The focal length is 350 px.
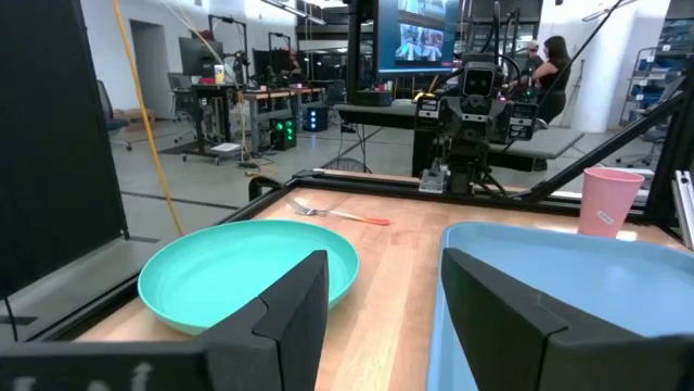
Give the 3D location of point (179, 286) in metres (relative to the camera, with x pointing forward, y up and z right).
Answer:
(0.417, -0.103, -0.204)

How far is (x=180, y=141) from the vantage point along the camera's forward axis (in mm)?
5241

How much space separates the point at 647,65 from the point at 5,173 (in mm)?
6467

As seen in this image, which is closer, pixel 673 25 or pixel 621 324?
pixel 621 324

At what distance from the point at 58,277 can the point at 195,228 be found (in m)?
0.851

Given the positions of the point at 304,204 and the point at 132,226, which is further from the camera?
the point at 132,226

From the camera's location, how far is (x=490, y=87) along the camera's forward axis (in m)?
0.549

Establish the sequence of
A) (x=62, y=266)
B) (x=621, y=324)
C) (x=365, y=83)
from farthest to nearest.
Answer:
(x=62, y=266) > (x=365, y=83) > (x=621, y=324)

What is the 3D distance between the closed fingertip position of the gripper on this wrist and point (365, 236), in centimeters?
46.5

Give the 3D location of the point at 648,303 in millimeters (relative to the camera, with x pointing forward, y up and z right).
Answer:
(405, -121, 348)

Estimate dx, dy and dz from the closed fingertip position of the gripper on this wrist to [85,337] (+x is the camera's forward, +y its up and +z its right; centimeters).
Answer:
(22.9, -11.5, -26.8)

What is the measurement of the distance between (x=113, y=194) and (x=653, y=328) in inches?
112.87

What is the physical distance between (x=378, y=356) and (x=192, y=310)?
207mm

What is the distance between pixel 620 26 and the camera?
14.156 ft

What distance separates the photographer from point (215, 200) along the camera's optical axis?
3.240 m

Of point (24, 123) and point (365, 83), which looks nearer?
point (365, 83)

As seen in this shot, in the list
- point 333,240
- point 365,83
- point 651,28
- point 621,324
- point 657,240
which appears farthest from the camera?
point 651,28

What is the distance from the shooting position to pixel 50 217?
6.549 feet

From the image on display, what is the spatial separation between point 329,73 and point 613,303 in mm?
5394

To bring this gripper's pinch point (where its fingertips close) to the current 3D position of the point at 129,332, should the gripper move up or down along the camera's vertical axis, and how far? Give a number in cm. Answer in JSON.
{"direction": "down", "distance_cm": 11.3}

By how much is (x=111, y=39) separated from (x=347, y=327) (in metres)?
5.716

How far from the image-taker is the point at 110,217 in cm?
241.5

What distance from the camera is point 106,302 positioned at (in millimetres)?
372

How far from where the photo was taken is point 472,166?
72.6 centimetres

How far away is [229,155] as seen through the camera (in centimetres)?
480.4

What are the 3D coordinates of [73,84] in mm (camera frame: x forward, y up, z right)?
(2096, 696, -1670)

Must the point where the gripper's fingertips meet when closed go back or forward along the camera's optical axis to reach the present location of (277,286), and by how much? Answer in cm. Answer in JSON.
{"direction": "back", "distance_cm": 2.9}
